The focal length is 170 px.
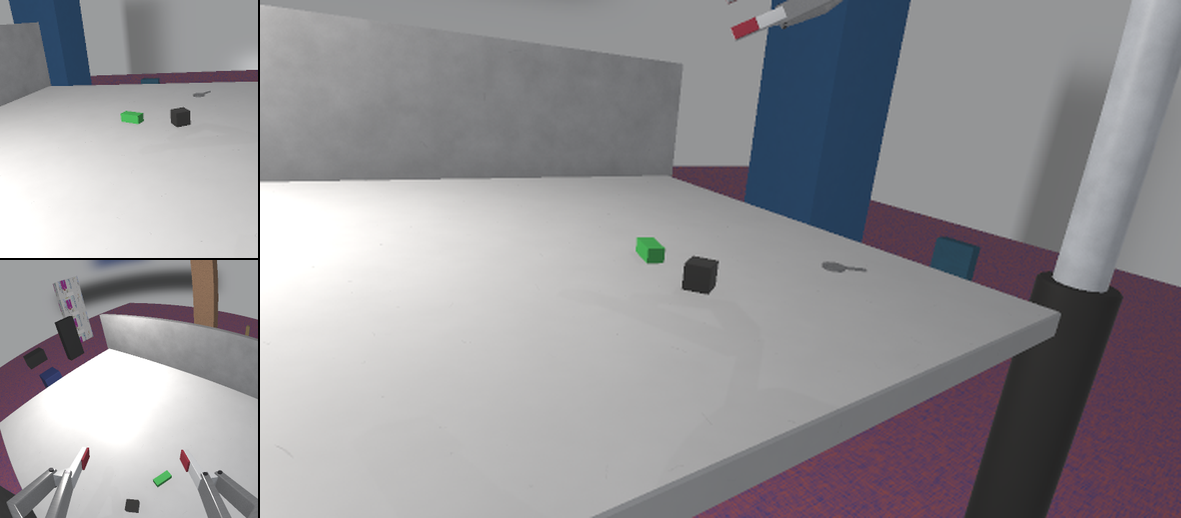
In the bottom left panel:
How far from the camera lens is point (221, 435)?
0.434 m

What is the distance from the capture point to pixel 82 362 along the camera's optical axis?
8.565ft

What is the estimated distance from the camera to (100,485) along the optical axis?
389 mm

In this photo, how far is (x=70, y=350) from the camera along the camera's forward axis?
2648 mm

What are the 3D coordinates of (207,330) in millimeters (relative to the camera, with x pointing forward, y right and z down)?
(512, 263, -197)

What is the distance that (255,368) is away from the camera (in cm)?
45.2

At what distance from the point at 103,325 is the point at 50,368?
0.835m

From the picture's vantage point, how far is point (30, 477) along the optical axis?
0.422 meters

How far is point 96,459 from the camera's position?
0.453 m

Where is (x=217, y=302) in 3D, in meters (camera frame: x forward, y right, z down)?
(1.227, 0.759, -0.745)

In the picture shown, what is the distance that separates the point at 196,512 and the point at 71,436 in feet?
1.410

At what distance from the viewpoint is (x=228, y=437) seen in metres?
0.421

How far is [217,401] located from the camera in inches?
20.99

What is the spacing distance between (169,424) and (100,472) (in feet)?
0.804

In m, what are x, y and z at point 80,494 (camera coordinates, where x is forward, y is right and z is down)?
(0.373, -0.126, 0.270)
